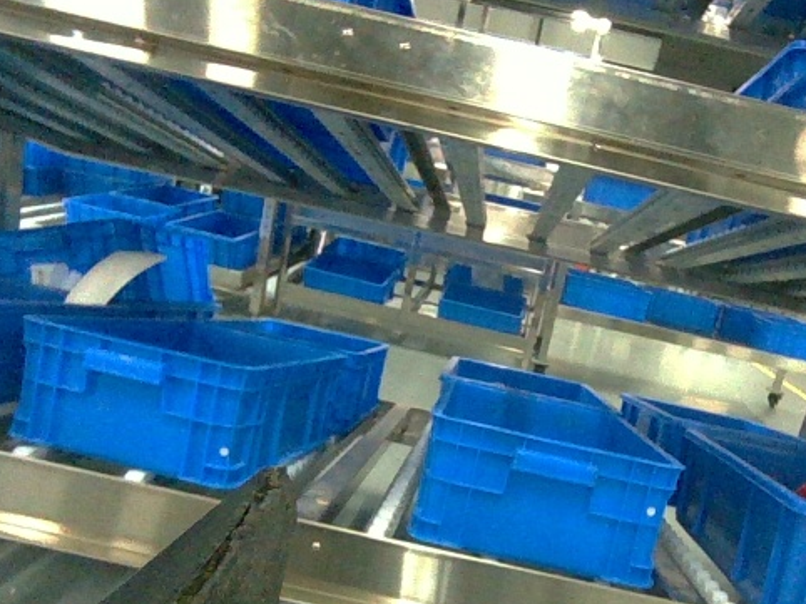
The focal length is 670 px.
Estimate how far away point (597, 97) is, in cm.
69.0
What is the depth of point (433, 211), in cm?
160.7
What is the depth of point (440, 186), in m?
1.30
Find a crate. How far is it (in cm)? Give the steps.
Pixel: (542, 481)
Edge pixels: (427, 456), (664, 508)
Apparent size = √((664 - 427)² + (508 - 456)²) = 243 px
Physical size ≈ 29.2 cm
Depth = focal length · physical size / apparent size = 670 · 29.2 / 243 = 80.5 cm
